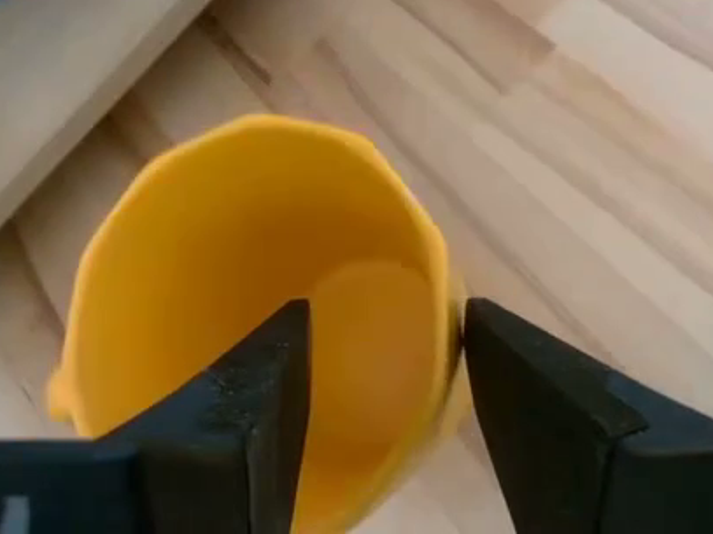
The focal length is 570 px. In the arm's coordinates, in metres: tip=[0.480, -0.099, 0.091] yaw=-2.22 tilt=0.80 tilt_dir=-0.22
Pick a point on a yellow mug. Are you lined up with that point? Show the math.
Yellow mug: pixel (268, 216)
Where the gripper would land if lowered straight down: (484, 365)
Error right in the picture ≈ -0.044 m
Error up in the picture ≈ 0.037 m
Picture right, in the arm's axes = (cos(yaw), sin(yaw)) = (cos(-2.22), sin(-2.22)) = (-0.605, -0.797)
Picture up, in the arm's axes = (-sin(yaw), cos(yaw)) = (0.797, -0.605)
Move = error right · picture right + error up · picture up = -0.044 · (-0.605, -0.797) + 0.037 · (0.797, -0.605) = (0.056, 0.013) m
New position = tip + move = (0.480, -0.099) + (0.056, 0.013) = (0.536, -0.086) m
Length of the move = √(0.056² + 0.013²) = 0.057 m
Lined up (within 0.02 m)? 0.057 ≥ 0.02, so no
